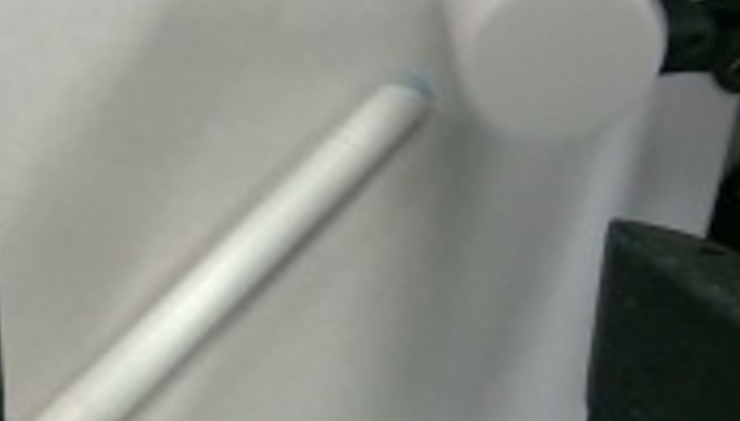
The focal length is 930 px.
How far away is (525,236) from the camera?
24.9 cm

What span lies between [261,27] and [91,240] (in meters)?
0.077

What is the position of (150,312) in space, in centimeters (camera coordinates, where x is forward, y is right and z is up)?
(19.9, -4.8, -2.3)

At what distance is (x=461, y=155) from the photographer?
0.830ft

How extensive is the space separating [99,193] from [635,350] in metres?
0.150

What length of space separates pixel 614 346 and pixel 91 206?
0.146 m

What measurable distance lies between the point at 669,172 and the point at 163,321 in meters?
0.151

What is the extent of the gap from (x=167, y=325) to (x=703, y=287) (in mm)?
133

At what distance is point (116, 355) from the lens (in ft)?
0.629

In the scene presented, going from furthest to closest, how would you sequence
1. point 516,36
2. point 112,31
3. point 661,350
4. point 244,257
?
1. point 112,31
2. point 244,257
3. point 516,36
4. point 661,350

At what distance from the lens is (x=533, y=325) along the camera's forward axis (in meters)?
0.239

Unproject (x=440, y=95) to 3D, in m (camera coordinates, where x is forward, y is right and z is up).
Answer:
(0.258, 0.018, 0.031)

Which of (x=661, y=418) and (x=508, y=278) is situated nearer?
(x=661, y=418)

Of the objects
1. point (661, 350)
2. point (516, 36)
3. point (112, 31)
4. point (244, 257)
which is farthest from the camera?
point (112, 31)

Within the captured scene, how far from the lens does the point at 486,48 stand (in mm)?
132

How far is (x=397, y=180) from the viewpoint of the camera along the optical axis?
24.3cm

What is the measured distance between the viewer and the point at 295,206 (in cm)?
22.1

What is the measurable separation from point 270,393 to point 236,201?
0.048 metres

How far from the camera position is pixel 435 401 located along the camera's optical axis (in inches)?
8.75

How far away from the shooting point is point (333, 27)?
25.6cm

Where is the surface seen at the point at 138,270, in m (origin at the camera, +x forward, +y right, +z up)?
(0.211, -0.054, -0.014)

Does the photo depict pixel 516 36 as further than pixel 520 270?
No

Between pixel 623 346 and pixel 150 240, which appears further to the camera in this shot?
pixel 150 240
